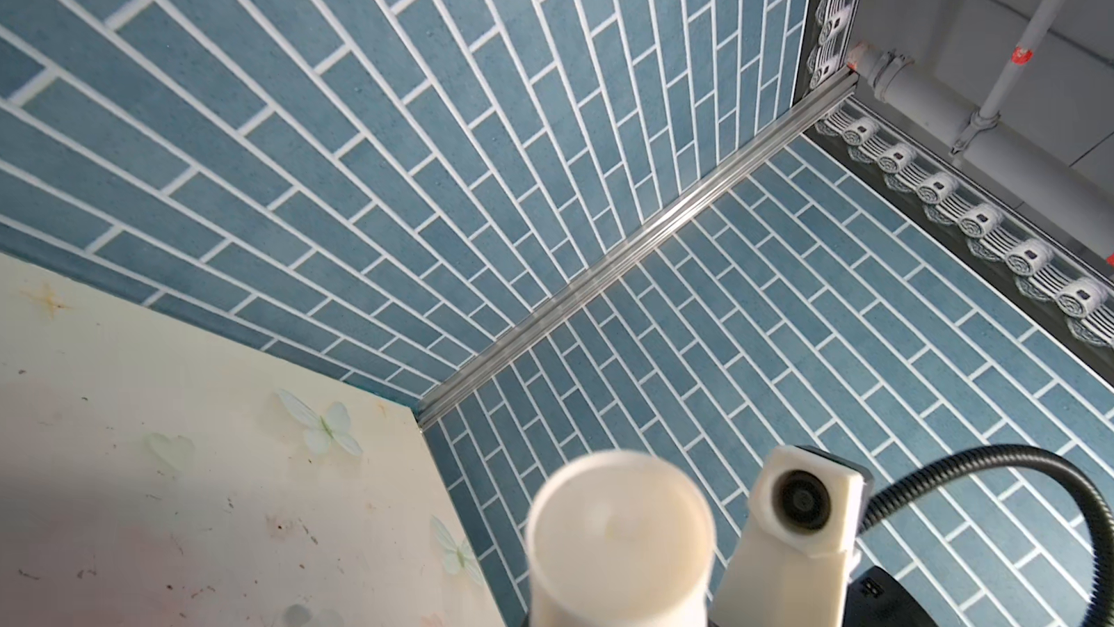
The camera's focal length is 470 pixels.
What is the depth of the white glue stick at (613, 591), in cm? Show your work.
Real span ≈ 2.2 cm
Opposite edges: (530, 591), (705, 591)
Span in the image = 705 - 530 = 175 px
Depth = focal length × real span / span in the image = 470 × 2.2 / 175 = 5.9 cm
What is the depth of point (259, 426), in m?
0.470
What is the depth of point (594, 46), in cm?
53.0
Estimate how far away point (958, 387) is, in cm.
64.9
